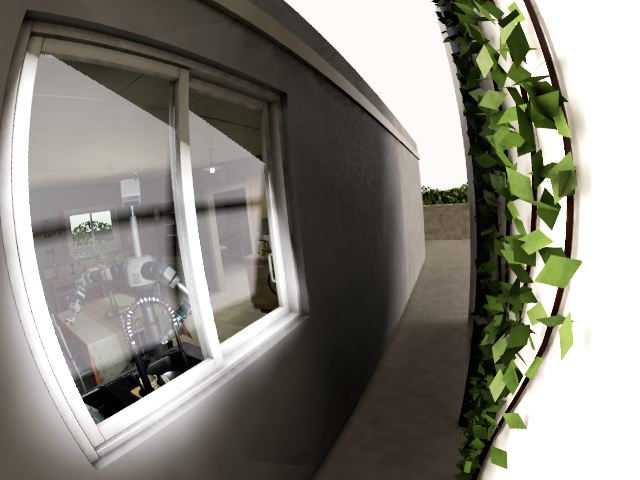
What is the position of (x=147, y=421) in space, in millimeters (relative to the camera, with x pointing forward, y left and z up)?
(615, 505, -532)

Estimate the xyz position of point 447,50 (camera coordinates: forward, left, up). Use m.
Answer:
(2.619, -1.494, 2.220)

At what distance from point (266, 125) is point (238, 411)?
1.264 meters

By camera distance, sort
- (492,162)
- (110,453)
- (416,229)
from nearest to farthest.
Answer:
(110,453) → (492,162) → (416,229)

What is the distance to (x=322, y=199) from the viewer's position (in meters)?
1.624

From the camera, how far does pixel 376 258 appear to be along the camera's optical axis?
8.640ft

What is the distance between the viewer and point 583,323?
1.016ft

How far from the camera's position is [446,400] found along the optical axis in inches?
77.15

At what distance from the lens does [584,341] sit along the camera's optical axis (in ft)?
0.972

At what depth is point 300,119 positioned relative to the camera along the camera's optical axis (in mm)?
1413

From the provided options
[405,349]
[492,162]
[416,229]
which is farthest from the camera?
[416,229]

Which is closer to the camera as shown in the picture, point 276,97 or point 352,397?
point 276,97

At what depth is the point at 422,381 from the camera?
2.291 m

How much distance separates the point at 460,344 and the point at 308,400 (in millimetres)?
2159

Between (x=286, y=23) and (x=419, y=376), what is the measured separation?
9.664 ft

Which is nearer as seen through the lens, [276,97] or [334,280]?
[276,97]

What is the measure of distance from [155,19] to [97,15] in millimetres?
208

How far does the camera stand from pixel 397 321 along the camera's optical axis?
11.712ft

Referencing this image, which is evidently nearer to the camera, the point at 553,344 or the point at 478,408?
the point at 553,344

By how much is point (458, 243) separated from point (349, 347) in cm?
769.1

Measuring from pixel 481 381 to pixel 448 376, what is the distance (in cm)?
164.1

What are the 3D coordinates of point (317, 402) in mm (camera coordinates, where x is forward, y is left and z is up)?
(1491, 15, -948)

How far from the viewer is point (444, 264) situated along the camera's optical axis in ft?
20.285
